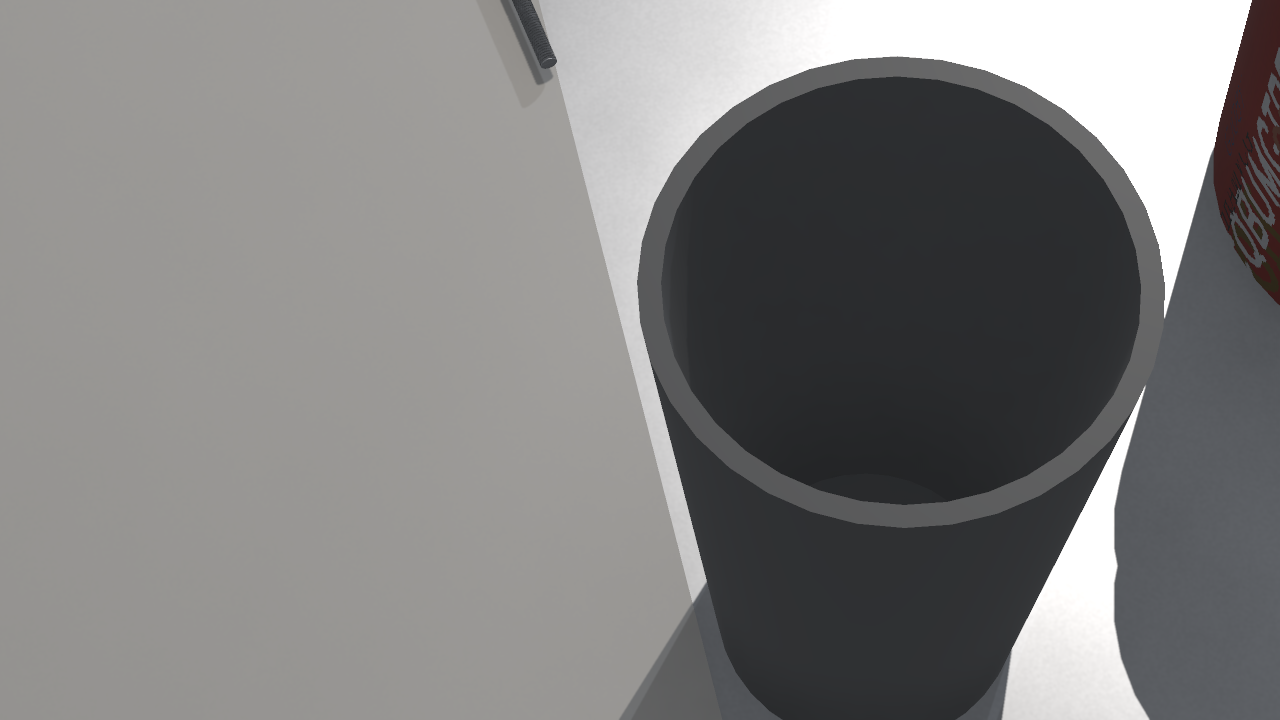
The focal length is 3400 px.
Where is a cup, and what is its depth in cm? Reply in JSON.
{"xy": [892, 369], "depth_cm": 49.9}
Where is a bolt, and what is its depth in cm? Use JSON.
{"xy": [535, 33], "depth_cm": 56.1}
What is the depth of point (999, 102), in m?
0.435
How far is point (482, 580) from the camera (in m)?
0.524
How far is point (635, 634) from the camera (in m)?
0.520
